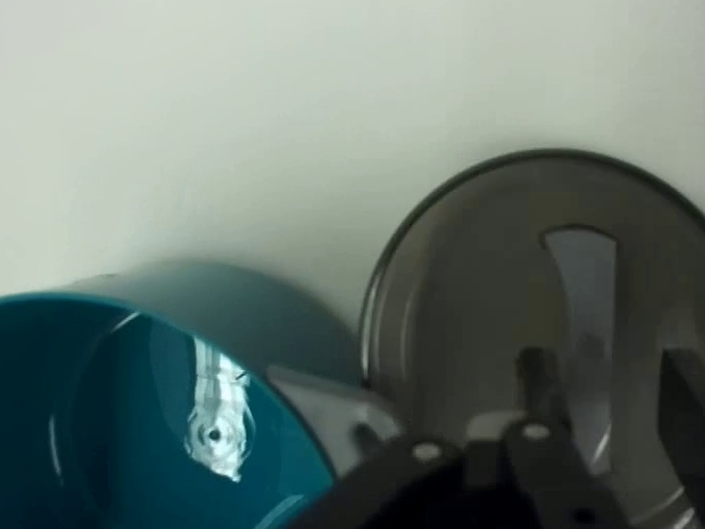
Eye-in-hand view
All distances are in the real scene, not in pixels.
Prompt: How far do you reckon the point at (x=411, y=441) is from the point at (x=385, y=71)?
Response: They're about 131 mm apart.

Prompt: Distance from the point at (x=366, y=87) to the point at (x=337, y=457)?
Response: Around 114 mm.

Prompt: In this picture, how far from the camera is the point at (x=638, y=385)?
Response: The point at (x=638, y=385) sits about 215 mm away.

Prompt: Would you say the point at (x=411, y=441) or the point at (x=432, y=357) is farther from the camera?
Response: The point at (x=432, y=357) sits farther back.

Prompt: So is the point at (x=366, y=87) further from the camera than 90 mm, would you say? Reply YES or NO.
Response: YES

